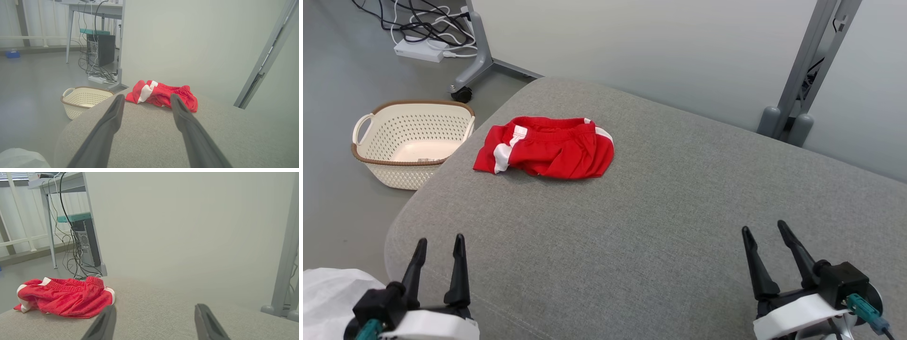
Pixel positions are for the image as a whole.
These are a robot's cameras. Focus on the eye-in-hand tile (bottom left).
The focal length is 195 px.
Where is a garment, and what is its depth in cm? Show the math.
Pixel: (66, 297)
Edges: (17, 297), (115, 297)
Size in the image = 115 - 17 = 98 px
Physical size ≈ 20.0 cm
Depth = focal length * physical size / size in the image = 195 * 20.0 / 98 = 39.8 cm
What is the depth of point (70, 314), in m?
0.381
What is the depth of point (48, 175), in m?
1.223
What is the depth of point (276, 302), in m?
0.591
